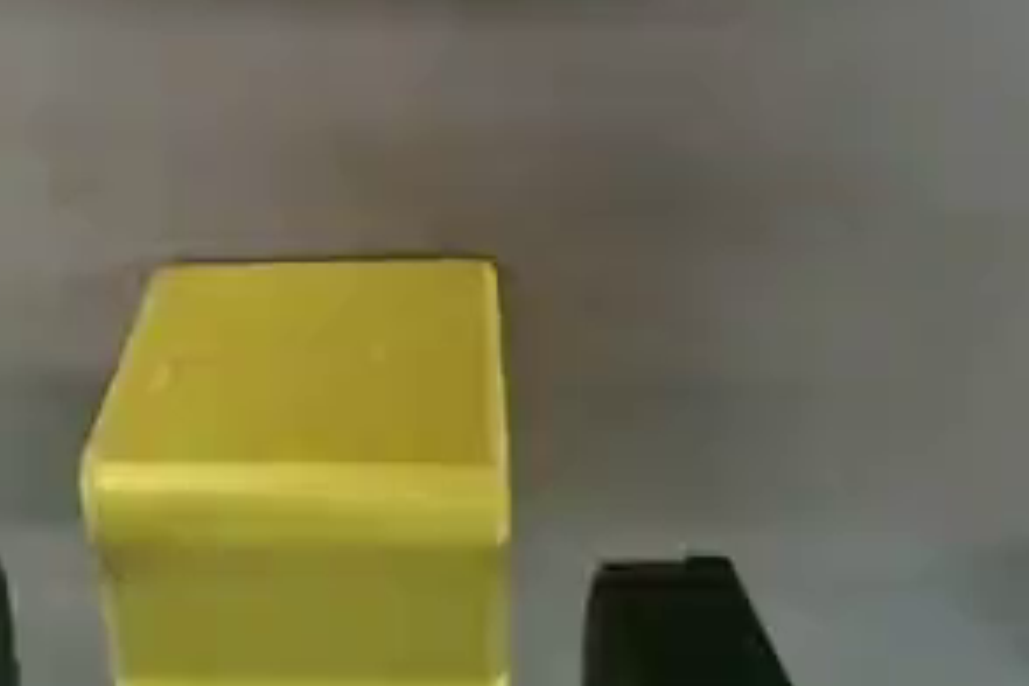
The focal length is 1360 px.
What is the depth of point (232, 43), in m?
0.183
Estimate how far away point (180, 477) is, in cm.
15.3
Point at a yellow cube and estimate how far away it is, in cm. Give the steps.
Position in the image: (306, 516)
Edge pixels: (82, 516), (509, 516)
Size in pixels = 509 - 82 = 427 px
Real size ~ 4.8 cm
Depth = focal length * real size / size in pixels = 1360 * 4.8 / 427 = 15.3 cm
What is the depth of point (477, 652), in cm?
15.8
